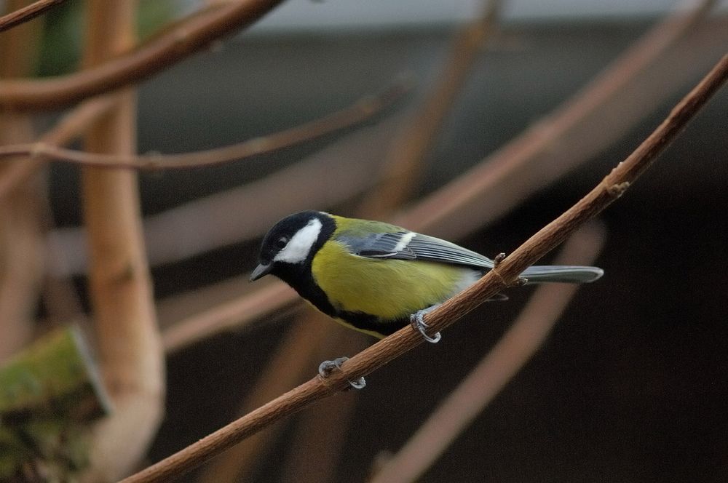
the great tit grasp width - 42 millimeters
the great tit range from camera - 460 millimeters
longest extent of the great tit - 128 millimeters
